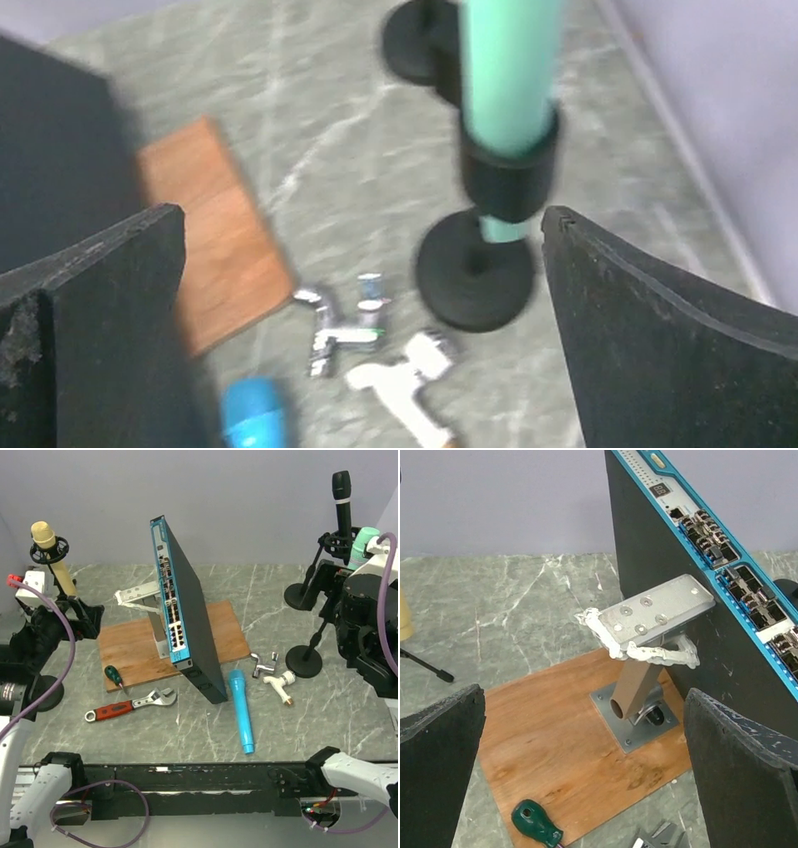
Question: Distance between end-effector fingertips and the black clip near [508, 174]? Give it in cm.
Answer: 10.9 cm

